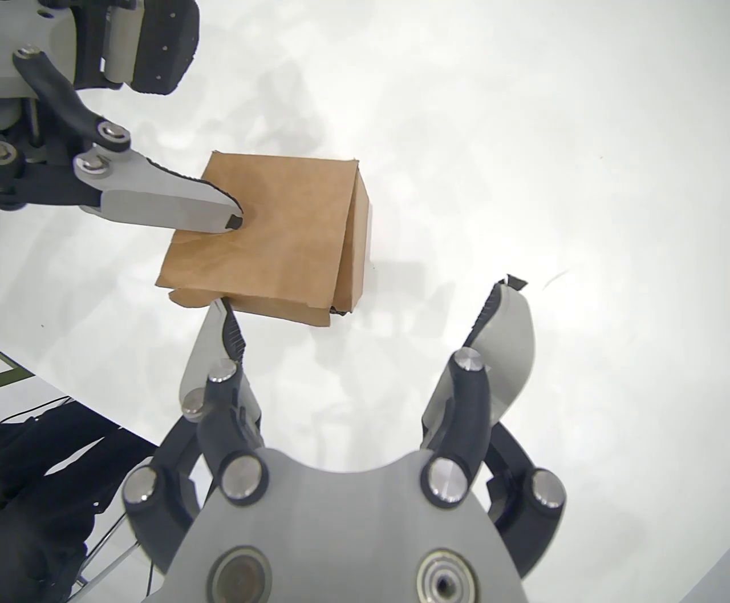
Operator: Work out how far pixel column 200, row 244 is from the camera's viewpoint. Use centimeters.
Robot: 12.5 centimeters
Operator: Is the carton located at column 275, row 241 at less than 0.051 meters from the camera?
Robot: nope
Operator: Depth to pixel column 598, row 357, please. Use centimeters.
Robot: 20.8 centimeters
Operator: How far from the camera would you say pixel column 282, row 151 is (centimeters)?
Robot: 22.1 centimeters
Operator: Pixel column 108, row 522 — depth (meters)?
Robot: 0.861 meters
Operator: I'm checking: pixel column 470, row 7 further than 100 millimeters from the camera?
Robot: yep
